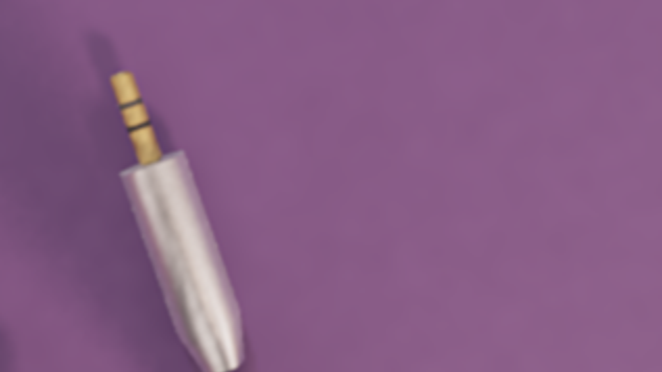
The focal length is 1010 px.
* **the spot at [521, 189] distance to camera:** 155 millimetres
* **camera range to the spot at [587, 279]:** 158 millimetres
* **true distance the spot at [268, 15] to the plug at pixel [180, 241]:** 36 millimetres
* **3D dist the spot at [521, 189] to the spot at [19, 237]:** 78 millimetres
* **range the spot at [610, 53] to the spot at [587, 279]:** 35 millimetres
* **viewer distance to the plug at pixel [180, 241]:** 145 millimetres
